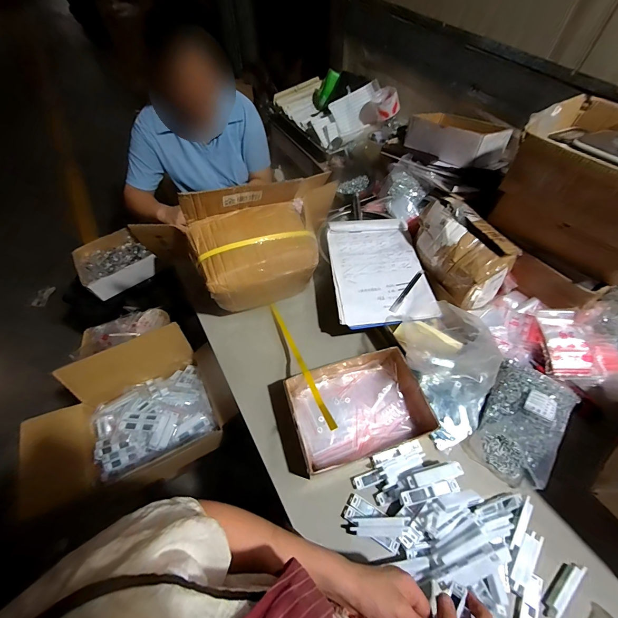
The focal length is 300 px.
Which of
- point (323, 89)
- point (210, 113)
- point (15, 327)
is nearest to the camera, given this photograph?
point (210, 113)

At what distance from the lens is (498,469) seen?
21.95 inches

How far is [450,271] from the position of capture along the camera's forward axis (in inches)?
26.36

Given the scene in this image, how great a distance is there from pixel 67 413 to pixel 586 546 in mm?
1083

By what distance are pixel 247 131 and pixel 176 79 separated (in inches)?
10.56

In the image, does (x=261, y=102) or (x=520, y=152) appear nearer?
(x=520, y=152)

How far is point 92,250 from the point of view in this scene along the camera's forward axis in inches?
43.69

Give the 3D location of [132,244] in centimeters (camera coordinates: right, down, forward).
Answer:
(-67.9, -24.8, 115.4)

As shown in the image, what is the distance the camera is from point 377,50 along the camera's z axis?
1150 mm

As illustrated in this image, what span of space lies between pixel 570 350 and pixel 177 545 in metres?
0.758

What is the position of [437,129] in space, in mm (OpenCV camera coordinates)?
(364, -508, 853)

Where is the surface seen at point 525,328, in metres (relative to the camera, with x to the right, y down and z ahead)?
(0.491, 0.045, 0.681)

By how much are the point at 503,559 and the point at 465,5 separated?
4.188 ft

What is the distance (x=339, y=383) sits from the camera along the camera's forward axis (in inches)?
24.60

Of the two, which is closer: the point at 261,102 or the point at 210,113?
the point at 210,113

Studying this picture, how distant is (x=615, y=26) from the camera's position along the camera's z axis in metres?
0.609

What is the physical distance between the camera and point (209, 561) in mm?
306

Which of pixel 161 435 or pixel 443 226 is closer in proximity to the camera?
pixel 443 226

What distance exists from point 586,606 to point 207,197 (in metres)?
0.905

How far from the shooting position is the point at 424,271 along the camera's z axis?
0.710 m

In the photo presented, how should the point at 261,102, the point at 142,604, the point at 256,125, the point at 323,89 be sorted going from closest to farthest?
the point at 142,604 → the point at 256,125 → the point at 323,89 → the point at 261,102

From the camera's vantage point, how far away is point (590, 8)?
24.39 inches
